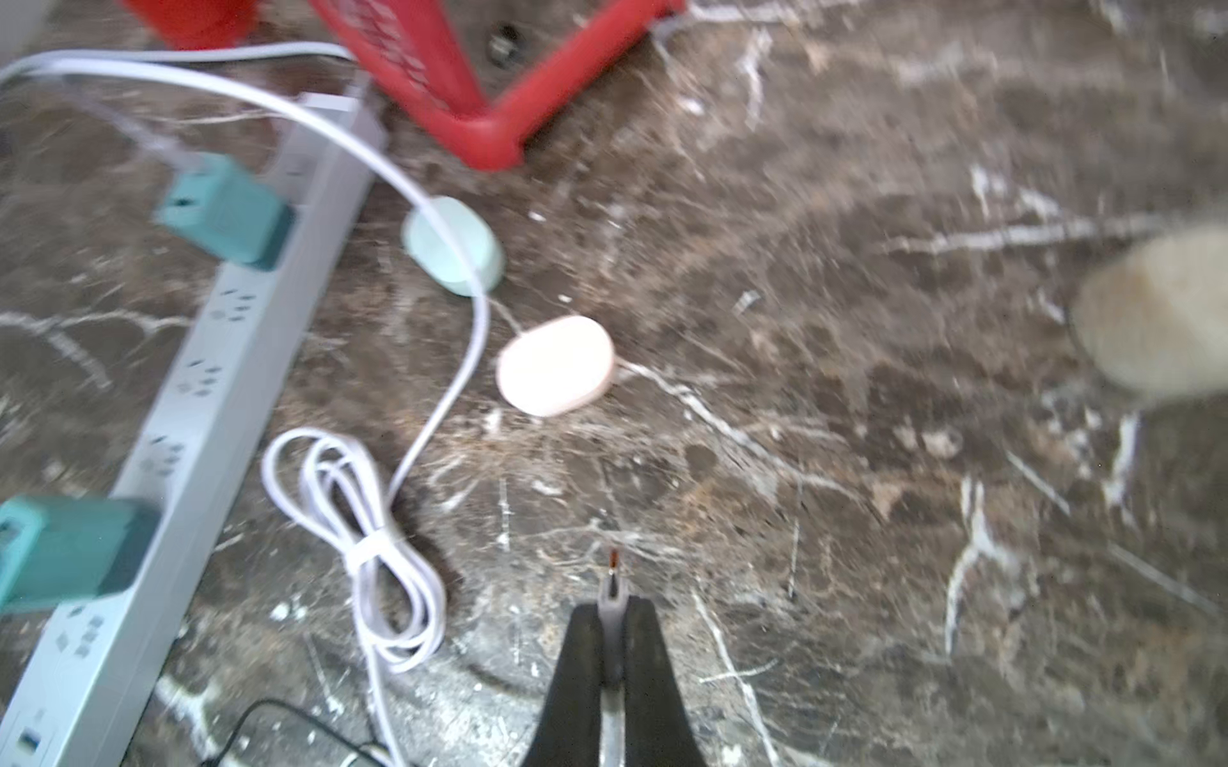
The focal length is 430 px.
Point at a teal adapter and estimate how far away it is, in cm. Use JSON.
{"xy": [219, 209], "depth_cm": 21.6}
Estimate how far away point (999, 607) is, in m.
0.183
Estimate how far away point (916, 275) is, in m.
0.222
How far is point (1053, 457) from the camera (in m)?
0.193
